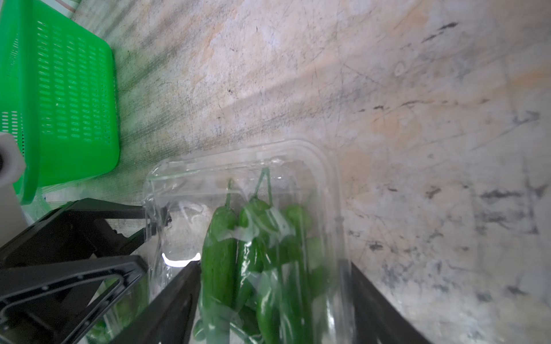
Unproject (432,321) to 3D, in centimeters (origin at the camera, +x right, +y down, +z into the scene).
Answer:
(8.9, 8.0, 10.6)

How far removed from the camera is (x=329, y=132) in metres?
0.135

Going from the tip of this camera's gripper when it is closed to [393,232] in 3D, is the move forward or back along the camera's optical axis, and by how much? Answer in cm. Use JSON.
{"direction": "forward", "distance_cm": 2.0}

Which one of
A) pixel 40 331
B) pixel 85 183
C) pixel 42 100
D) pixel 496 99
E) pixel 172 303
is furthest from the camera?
pixel 85 183

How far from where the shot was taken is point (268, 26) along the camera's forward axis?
161 mm

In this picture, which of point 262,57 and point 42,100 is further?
point 42,100

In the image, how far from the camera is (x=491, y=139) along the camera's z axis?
0.309 feet

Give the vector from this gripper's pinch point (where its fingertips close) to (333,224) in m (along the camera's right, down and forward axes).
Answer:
(0.044, -0.012, 0.037)

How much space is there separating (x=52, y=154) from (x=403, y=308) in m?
0.360

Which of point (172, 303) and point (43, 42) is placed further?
point (43, 42)

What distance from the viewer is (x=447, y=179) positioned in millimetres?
102

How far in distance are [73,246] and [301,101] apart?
0.217m

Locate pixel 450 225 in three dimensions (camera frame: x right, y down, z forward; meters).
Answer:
(0.096, 0.030, 0.102)

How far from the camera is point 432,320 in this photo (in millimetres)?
106

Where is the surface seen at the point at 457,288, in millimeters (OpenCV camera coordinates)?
(98, 60, 100)

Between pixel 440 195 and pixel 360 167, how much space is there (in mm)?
41

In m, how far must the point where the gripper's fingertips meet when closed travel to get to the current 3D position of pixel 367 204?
0.073

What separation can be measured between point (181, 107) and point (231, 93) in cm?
7.6

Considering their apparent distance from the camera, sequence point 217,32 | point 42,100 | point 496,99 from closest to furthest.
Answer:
point 496,99, point 217,32, point 42,100

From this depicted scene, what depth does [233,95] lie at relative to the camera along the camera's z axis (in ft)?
0.591

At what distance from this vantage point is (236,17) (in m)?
0.179

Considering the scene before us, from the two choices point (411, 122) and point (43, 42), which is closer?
point (411, 122)

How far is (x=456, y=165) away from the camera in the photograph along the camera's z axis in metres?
0.101

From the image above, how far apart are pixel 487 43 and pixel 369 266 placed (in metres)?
0.127

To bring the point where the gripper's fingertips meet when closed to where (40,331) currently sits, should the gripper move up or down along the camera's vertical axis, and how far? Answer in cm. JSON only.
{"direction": "down", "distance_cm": 4.3}

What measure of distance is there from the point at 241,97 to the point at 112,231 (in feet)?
0.542

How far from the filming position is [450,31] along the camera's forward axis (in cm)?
10.2
